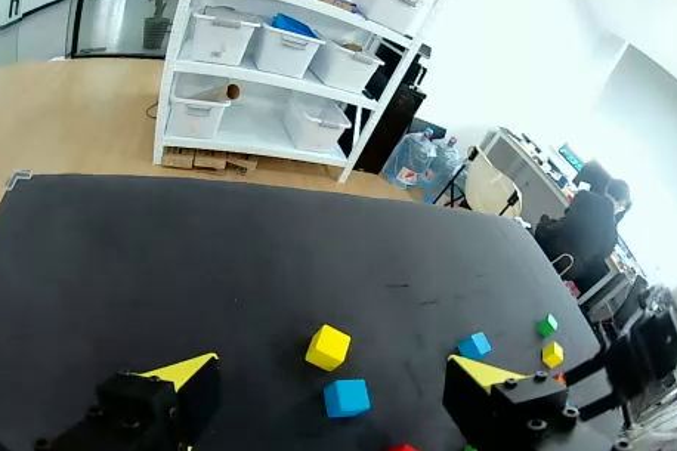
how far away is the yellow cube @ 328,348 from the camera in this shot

0.277 m

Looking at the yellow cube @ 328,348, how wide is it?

0.036 m

